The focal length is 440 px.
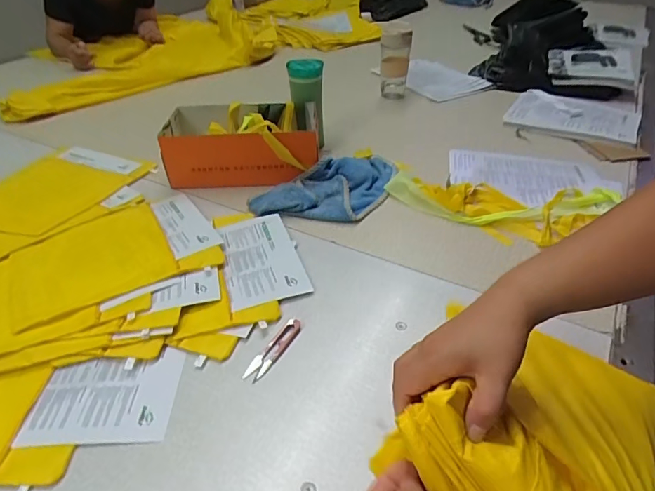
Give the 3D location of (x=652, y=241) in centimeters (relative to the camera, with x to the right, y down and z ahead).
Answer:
(26.0, -0.3, 35.2)

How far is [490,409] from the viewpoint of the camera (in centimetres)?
31.9

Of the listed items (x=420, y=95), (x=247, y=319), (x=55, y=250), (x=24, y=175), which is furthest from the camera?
(x=420, y=95)

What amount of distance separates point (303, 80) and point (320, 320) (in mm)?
540

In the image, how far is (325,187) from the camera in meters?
0.859

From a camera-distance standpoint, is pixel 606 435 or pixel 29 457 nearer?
pixel 606 435

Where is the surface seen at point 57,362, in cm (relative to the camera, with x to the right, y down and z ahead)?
(-34.1, 14.7, 55.6)

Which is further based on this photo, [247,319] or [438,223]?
[438,223]

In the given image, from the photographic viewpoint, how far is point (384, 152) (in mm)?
1584

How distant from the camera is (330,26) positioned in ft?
6.230

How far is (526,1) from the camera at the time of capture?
2168 mm

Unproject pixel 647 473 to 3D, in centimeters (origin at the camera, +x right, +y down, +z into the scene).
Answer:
(28.1, 20.0, 38.6)

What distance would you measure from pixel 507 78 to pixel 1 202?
1472mm

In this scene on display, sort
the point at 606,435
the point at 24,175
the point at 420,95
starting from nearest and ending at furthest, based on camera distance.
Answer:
the point at 606,435
the point at 24,175
the point at 420,95

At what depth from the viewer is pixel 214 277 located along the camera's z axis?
66.0cm

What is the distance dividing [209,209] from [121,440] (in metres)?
0.440

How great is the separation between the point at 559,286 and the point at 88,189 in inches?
34.30

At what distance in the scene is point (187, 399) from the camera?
20.43 inches

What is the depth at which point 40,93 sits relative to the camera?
1.157 metres

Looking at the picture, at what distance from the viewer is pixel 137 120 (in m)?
1.302

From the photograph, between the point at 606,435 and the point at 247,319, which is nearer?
the point at 606,435

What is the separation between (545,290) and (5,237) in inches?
32.98

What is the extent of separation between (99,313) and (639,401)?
0.660 m
